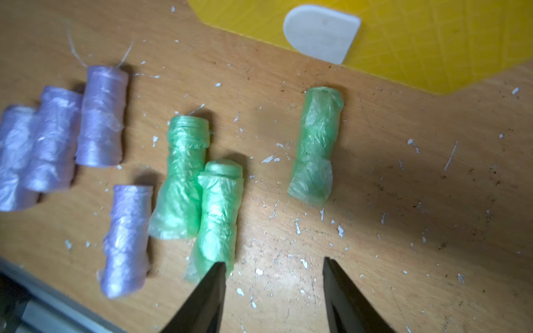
Prompt: which way to nudge the arm for the lilac roll near (126,237), left or right
Response: left

Prompt: What's the image-vertical offset of the purple roll near (98,153) from the gripper's line in the wrist camera in centimetres? A rough figure will do.
Response: up by 1

Prompt: The lilac roll near (126,237) — depth in centimetres? A rough figure will do. Number only.
Response: 19

Prompt: What horizontal-and-vertical displacement aligns the gripper with the green roll near (311,178) in centimetres? A rough figure will do.
Response: right by 4, up by 0

